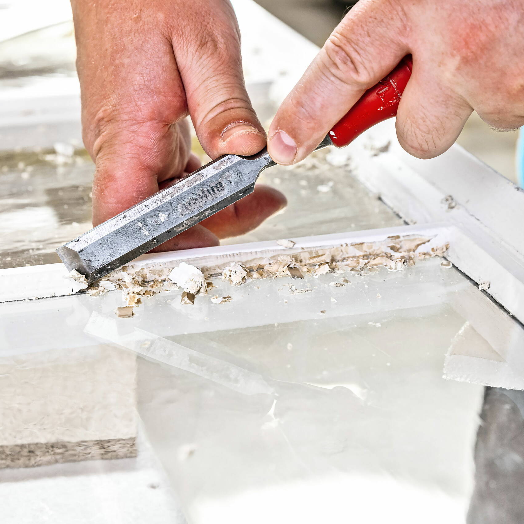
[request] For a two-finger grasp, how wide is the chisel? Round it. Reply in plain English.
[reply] 1 inch, roughly.
